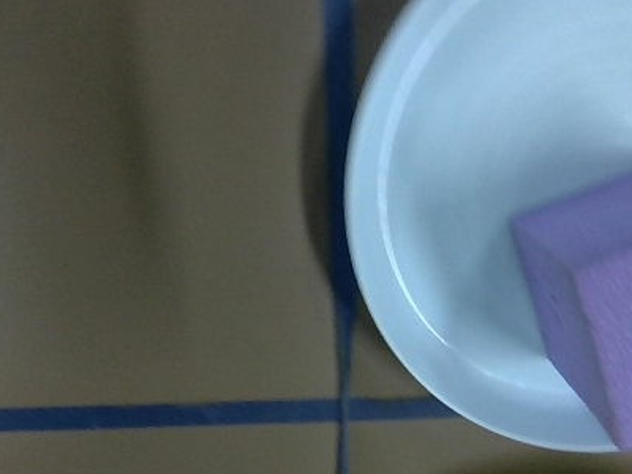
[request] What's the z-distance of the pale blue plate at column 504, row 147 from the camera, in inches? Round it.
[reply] around 10 in
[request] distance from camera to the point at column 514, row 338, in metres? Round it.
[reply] around 0.28 m
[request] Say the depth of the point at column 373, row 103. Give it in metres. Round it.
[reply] around 0.25 m
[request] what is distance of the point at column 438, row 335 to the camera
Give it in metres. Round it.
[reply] around 0.28 m
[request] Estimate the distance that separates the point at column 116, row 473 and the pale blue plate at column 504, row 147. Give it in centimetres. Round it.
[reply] around 20 cm
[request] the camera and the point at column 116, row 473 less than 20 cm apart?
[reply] no
